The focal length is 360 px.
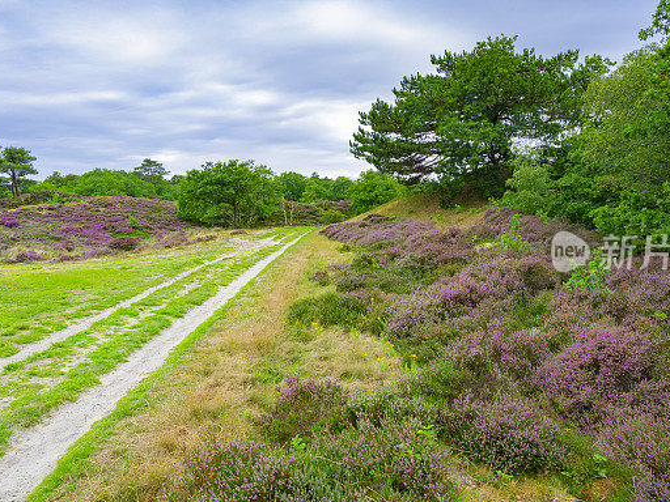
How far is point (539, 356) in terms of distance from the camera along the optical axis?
6497 mm

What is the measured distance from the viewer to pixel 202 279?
58.4ft

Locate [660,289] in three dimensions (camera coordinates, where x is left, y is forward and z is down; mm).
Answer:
(-6901, 7989, 820)

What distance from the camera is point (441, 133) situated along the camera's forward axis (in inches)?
1183

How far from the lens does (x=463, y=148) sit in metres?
29.8

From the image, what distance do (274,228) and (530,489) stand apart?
53.5 meters

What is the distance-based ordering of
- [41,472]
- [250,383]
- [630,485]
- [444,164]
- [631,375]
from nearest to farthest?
[630,485]
[41,472]
[631,375]
[250,383]
[444,164]

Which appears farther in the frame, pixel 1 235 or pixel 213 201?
pixel 213 201

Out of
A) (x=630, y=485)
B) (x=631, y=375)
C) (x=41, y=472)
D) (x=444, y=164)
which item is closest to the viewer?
(x=630, y=485)

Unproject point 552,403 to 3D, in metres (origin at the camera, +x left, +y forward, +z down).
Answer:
(-3.18, 5.42, 2.23)

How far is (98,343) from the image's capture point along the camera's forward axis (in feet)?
29.8

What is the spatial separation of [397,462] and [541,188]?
19.0 meters

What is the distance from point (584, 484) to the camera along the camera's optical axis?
4135mm

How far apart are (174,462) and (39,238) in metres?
40.5

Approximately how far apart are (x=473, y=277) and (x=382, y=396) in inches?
247

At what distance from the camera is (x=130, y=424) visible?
18.6 ft

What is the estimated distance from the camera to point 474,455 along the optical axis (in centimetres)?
457

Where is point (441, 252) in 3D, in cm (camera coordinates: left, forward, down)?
(-431, 1487, 7)

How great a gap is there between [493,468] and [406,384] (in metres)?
1.95

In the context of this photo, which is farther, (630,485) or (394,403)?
(394,403)

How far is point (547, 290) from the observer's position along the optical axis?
9335mm

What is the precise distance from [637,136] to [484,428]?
11302 mm

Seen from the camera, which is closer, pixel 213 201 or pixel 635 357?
pixel 635 357
